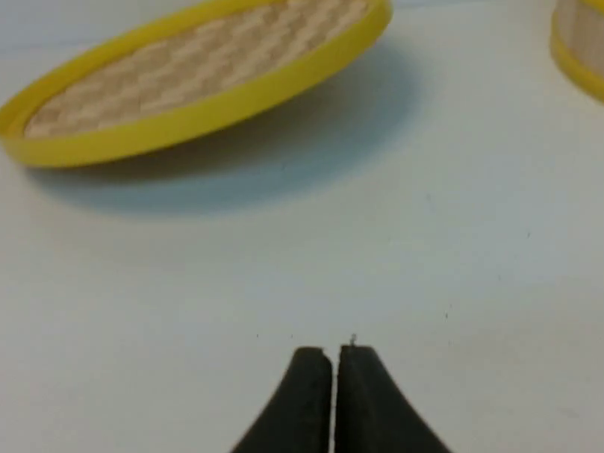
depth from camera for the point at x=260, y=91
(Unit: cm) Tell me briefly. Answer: Looking through the camera, the point at x=260, y=91 is about 34.1 cm away.
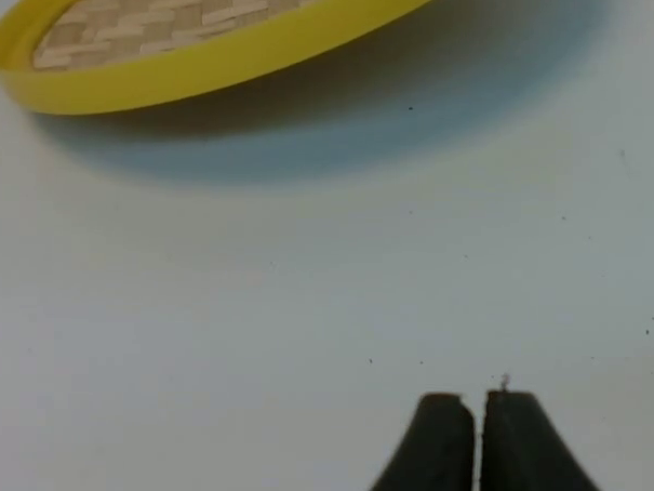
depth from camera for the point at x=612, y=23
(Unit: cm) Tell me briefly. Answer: Looking through the camera, the point at x=612, y=23 is about 41.1 cm away.
